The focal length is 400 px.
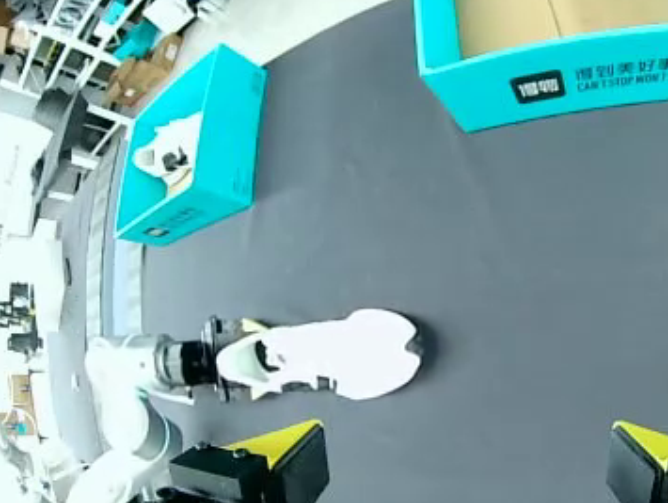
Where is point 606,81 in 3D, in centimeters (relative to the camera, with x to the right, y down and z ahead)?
(27.3, -19.4, 32.2)

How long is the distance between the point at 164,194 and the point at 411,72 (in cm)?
68.9

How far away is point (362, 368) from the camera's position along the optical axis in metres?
0.477

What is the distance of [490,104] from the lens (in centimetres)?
40.6

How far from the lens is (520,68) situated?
337mm

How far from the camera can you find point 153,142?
86.8 cm

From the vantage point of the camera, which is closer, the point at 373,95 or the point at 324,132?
the point at 373,95

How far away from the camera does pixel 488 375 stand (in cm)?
41.3

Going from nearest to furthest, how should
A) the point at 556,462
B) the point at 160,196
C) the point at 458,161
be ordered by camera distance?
the point at 556,462 < the point at 458,161 < the point at 160,196

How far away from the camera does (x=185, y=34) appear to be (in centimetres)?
324.2

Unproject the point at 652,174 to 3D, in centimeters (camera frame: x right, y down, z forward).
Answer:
(33.9, -9.7, 32.7)

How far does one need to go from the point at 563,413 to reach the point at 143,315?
97.6 centimetres

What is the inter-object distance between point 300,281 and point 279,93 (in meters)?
0.376

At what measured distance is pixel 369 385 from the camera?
0.471 meters

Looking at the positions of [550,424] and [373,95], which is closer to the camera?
[550,424]

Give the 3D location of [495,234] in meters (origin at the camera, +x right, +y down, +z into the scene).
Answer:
(0.187, -0.021, 0.433)

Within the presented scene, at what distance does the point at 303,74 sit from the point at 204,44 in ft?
9.158

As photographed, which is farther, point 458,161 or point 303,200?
point 303,200

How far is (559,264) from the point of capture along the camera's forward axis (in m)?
0.381

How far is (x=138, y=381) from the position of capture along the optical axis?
2.032ft

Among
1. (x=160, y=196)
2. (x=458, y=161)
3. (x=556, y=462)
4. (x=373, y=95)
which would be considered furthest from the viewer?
(x=160, y=196)

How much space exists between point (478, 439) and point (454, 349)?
0.115 meters

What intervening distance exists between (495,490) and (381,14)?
76.0 centimetres
